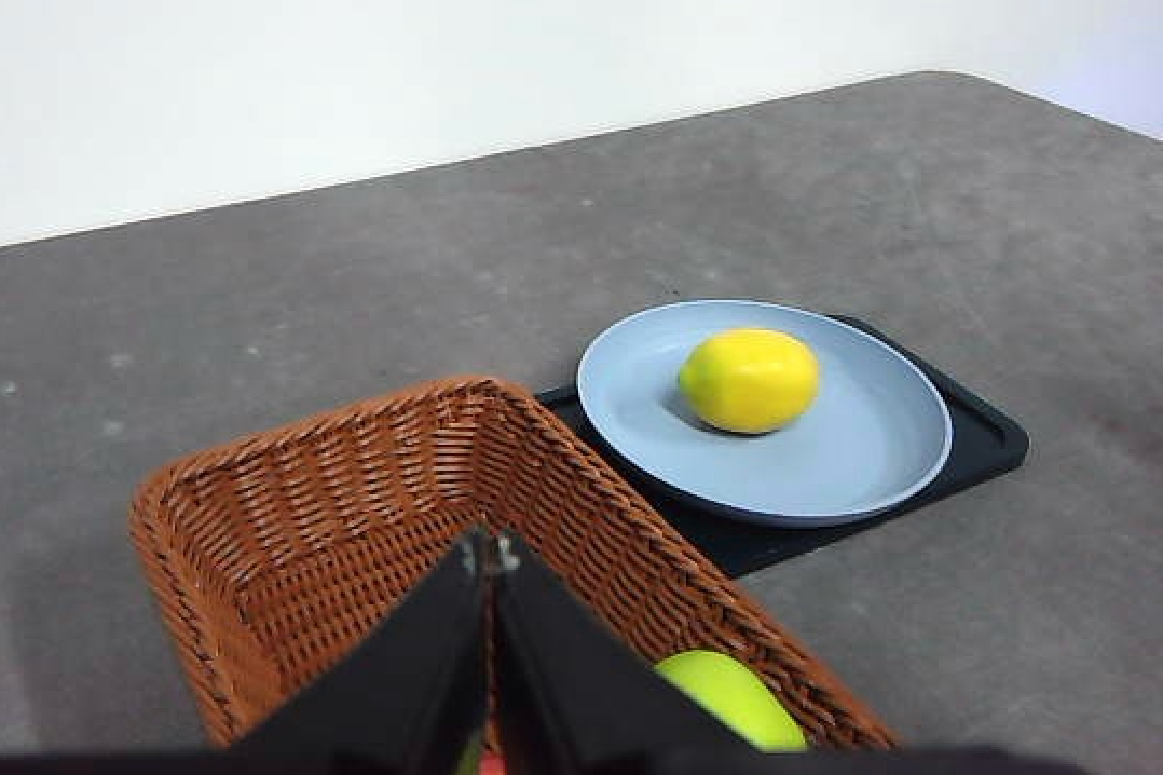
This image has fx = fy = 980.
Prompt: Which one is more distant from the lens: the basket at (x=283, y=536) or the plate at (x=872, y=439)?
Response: The plate.

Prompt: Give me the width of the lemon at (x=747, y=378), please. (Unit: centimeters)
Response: ~7.5 centimeters.

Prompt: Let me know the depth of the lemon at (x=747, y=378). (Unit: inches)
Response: ~20.6 inches.

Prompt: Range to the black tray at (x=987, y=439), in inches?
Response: ~22.0 inches.

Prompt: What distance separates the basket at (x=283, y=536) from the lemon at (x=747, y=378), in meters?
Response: ~0.253 meters.

